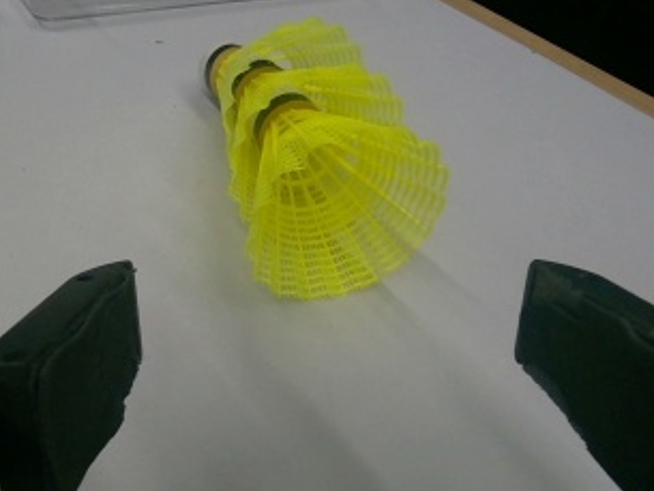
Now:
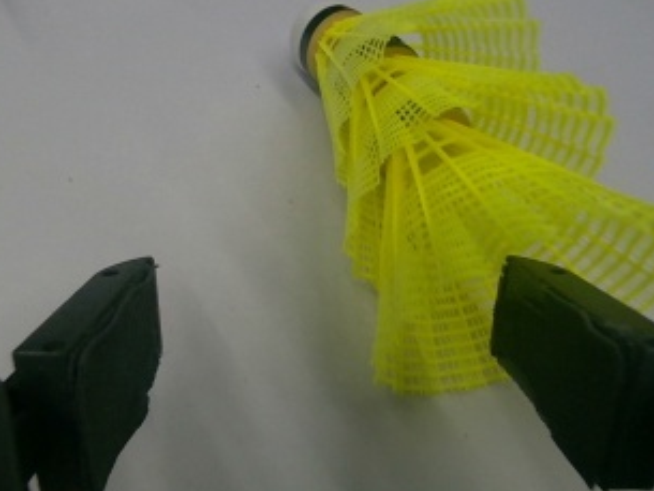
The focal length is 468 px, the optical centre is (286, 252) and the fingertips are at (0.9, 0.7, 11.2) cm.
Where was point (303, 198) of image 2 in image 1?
[209, 179]
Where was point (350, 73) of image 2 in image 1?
[234, 82]
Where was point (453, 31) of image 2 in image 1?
[309, 55]
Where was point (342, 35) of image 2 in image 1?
[232, 62]
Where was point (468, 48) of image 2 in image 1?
[320, 65]
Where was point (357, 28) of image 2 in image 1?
[241, 56]
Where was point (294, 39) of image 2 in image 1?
[200, 70]
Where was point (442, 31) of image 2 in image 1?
[303, 56]
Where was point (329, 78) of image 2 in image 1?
[222, 88]
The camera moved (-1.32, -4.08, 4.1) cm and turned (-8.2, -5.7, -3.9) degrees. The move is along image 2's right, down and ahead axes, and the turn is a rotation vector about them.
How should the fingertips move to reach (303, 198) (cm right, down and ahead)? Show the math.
In image 1: (209, 179)
Lens distortion: small
Corrected for the turn = (209, 179) rotated by (8.2, 5.7, 3.9) degrees = (262, 106)
Shift in y = 106 - 198 = -92 px
Pixels from centre = 106 - 252 = -146 px
Depth = (focal length · move down - pixels from centre · move ahead) / shift = (468 · (-4.08) - (-146) · 4.1) / (-92) = (-1909.44 - (-598.6)) / (-92) = -1310.84 / (-92) = 14.2 cm
Right of the camera = (x - centre x) · depth / focal length = (303 - 286) · 14.2 / 468 = 0.5 cm
Down from the camera = (y - centre y) · depth / focal length = (198 - 252) · 14.2 / 468 = -1.6 cm
From the fingertips = (right, down, depth) - fingertips = (0.5, -1.6, 14.2) - (0.9, 0.7, 11.2) = (-0.4, -2.3, 3.0) cm
Between the fingers? no
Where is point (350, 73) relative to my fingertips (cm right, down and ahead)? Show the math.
In image 1: (234, 82)
Lens distortion: small
Corrected for the turn = (234, 82) rotated by (8.2, 5.7, 3.9) degrees = (294, 1)
Shift in y = 1 - 73 = -72 px
Pixels from centre = 1 - 252 = -251 px
Depth = (focal length · move down - pixels from centre · move ahead) / shift = (468 · (-4.08) - (-251) · 4.1) / (-72) = (-1909.44 - (-1029.1)) / (-72) = -880.34 / (-72) = 12.2 cm
Right of the camera = (x - centre x) · depth / focal length = (350 - 286) · 12.2 / 468 = 1.7 cm
Down from the camera = (y - centre y) · depth / focal length = (73 - 252) · 12.2 / 468 = -4.7 cm
From the fingertips = (right, down, depth) - fingertips = (1.7, -4.7, 12.2) - (0.9, 0.7, 11.2) = (0.8, -5.4, 1.0) cm
Between the fingers? no
